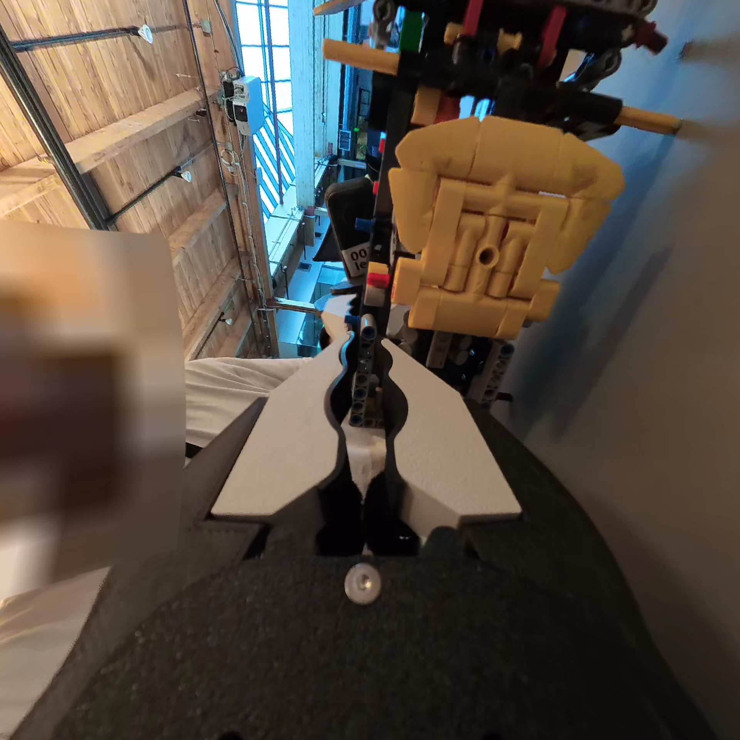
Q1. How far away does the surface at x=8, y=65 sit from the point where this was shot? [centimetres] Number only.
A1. 183.2

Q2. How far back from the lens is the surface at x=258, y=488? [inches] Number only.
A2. 2.7

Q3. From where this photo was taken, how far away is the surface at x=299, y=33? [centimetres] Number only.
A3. 489.1

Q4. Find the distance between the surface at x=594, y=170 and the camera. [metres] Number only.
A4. 0.089

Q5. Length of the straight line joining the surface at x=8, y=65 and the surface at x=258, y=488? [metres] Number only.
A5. 3.298

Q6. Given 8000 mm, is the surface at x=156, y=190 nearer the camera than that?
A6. Yes.

